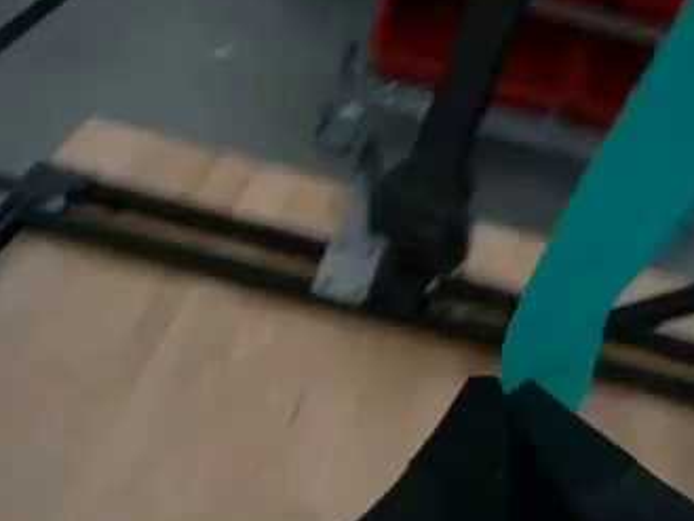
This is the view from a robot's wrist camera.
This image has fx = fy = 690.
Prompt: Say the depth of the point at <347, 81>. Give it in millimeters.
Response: ~2293 millimeters.

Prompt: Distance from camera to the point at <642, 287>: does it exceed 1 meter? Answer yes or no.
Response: No.

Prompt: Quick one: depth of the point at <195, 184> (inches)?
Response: ~29.7 inches.

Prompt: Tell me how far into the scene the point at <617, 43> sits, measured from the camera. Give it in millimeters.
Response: ~1968 millimeters.

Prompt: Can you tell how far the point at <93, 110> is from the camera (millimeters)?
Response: ~2064 millimeters.

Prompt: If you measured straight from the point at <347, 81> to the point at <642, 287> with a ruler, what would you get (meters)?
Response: ~1.713 meters.

